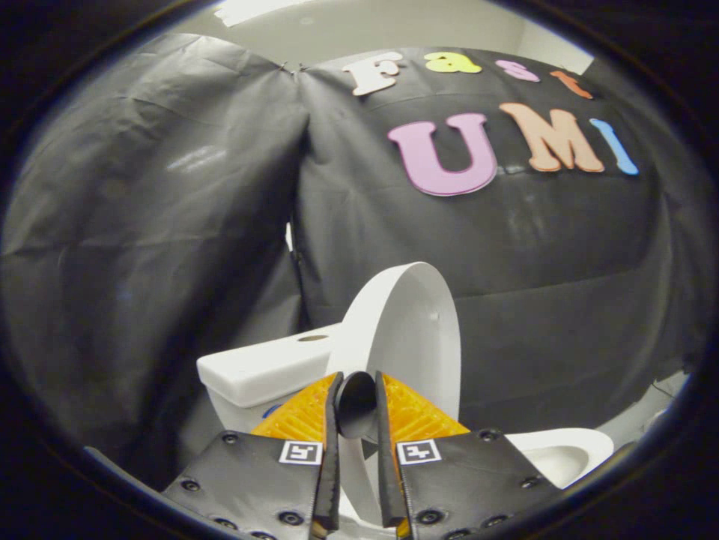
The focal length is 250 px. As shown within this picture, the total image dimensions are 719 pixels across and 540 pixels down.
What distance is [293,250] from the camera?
0.68 m

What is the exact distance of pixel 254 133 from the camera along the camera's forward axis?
57.2 cm

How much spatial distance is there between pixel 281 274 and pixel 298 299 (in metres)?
0.08

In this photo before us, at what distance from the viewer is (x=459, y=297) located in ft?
1.97

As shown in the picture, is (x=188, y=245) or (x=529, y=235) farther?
(x=529, y=235)

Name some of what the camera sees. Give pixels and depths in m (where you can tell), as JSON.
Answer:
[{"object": "tank", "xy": [258, 369], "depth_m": 0.177}, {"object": "white toilet lid", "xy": [413, 330]}]

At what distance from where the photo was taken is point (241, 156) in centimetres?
53.0

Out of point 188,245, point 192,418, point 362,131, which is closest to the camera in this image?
point 192,418

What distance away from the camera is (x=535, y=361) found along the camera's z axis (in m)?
0.51

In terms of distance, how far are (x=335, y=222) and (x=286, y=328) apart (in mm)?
360

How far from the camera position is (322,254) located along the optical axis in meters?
0.68

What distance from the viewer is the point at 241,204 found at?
1.691ft

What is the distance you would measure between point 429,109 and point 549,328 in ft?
2.77

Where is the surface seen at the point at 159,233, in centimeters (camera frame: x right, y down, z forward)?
(-36.6, -8.2, 33.6)

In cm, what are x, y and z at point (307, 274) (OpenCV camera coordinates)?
(-14.6, 1.3, 67.7)

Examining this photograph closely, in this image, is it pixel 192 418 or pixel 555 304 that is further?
pixel 555 304

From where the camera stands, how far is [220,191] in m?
0.47

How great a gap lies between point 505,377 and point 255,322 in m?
0.67
